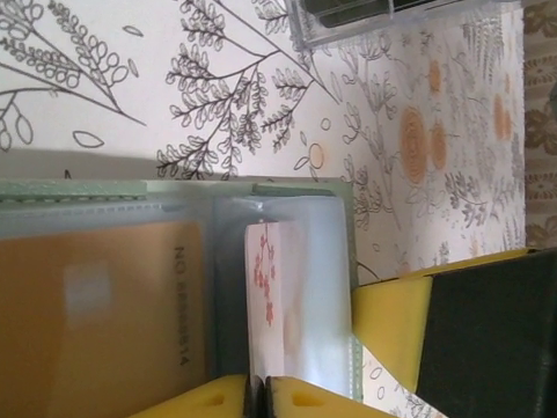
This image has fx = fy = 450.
Give me the range from the camera to the spot at (57, 134). I need it in inches. No need to be exact.
Approximately 3 inches.
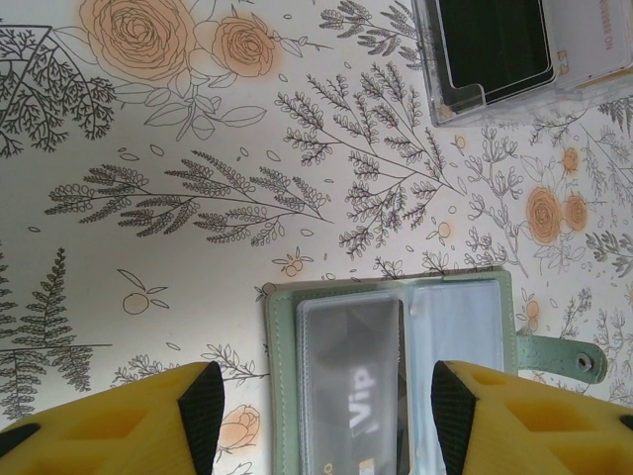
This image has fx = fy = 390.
Give me the range from the camera to the spot at (130, 79). I need it in inches. No need to be exact.
Approximately 6 inches.
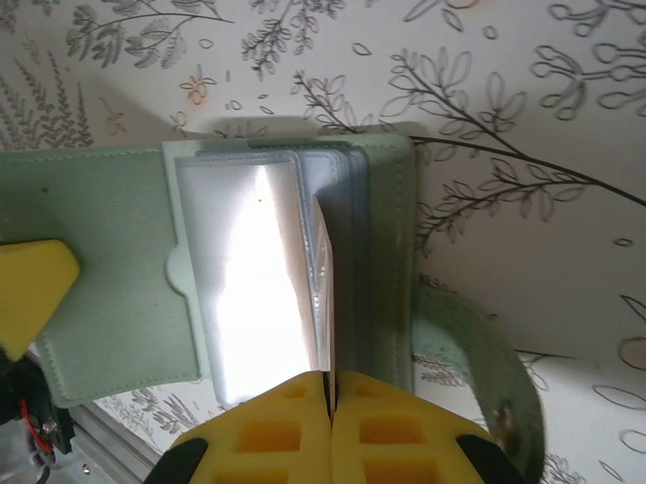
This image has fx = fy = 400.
Give me the range from the camera to the spot at (410, 56). I need it in inches. No need to be exact.
Approximately 4 inches.
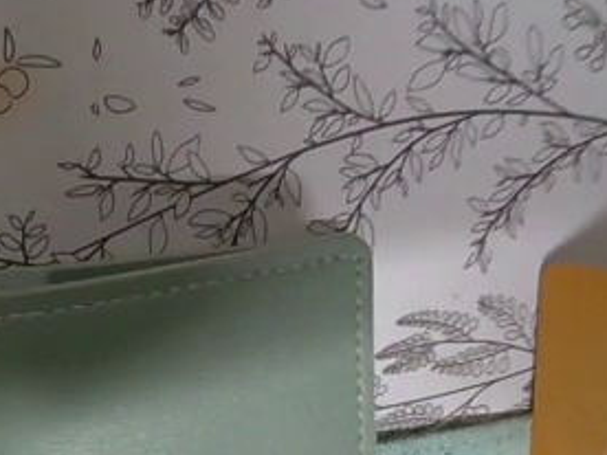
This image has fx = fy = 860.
Give me the range from the camera to the spot at (27, 194). I need it in inches. No need to be exact.
Approximately 5 inches.
